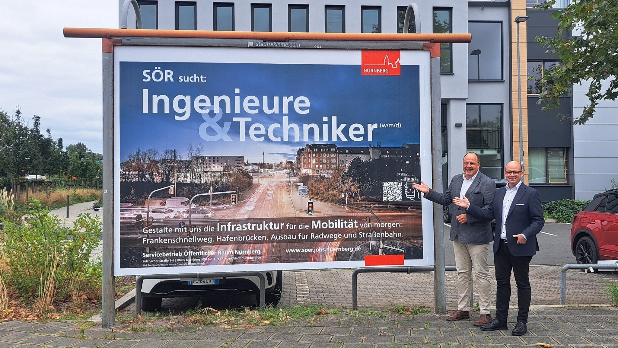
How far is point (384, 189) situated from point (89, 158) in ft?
225

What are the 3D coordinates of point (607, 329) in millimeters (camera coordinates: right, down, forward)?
(3199, 1665, 4980)

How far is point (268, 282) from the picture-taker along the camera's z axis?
6.07m

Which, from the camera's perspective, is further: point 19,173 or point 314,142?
point 19,173

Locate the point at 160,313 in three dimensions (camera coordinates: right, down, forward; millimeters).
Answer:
(-1912, 1800, 6004)

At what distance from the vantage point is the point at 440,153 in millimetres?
5691

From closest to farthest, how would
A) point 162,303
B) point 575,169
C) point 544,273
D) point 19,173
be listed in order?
point 162,303 < point 544,273 < point 575,169 < point 19,173

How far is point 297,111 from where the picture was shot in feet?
18.1

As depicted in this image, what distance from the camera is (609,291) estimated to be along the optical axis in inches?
253

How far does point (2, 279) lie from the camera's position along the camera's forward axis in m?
5.97

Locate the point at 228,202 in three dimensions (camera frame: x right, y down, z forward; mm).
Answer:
(-930, 328, 5379)

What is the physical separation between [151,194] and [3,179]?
27144mm

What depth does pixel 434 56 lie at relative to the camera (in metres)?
5.70

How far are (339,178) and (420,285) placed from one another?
3615 millimetres

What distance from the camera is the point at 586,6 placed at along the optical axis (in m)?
7.94

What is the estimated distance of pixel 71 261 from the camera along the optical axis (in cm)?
629

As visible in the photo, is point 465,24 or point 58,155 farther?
point 58,155

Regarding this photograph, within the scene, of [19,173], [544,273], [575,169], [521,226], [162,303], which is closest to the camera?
[521,226]

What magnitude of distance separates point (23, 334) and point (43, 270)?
4.34 feet

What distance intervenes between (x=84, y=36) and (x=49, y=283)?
3190 millimetres

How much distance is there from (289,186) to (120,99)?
2.16 metres

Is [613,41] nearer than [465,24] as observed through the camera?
Yes

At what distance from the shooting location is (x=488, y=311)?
521cm
